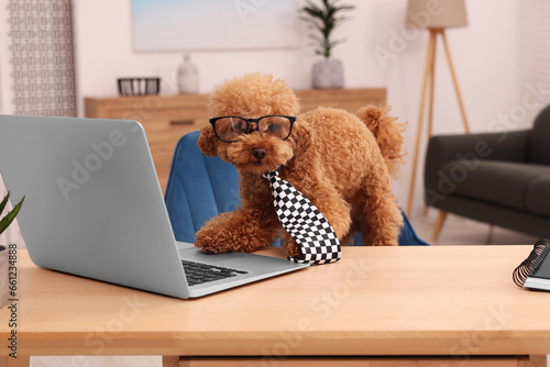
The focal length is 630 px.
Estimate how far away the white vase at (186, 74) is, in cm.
412.9
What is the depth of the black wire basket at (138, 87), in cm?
402.3
